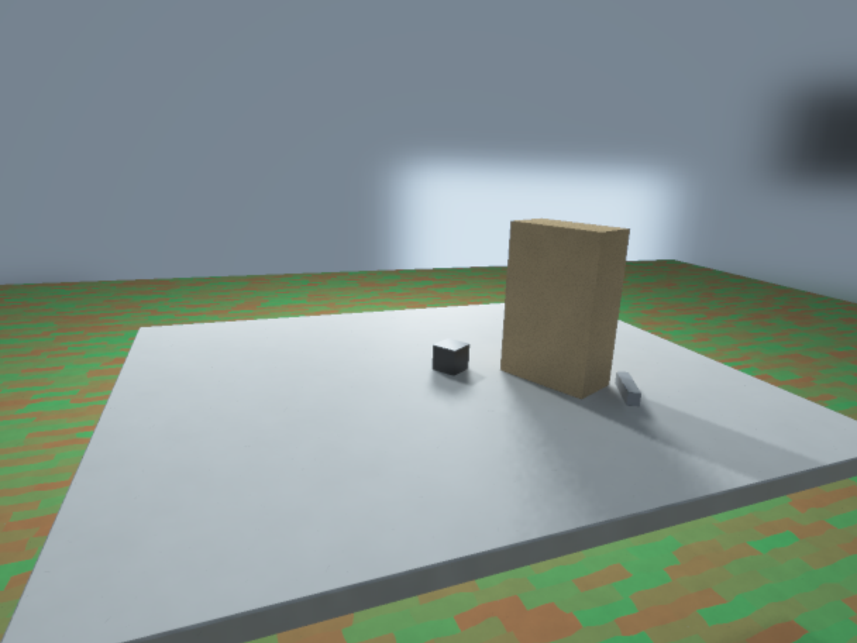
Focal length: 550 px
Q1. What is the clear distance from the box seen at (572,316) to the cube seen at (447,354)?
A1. 0.05 m

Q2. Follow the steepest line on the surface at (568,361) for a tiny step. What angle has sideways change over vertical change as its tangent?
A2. 0 deg

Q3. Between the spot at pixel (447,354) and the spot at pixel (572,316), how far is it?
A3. 0.21 m

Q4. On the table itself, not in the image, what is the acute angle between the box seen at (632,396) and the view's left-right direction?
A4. 83 deg

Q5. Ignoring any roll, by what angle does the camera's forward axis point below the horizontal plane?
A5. 17 deg

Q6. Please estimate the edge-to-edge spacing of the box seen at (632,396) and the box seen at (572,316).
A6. 0.01 m

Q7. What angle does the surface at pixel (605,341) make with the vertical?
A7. 0 deg

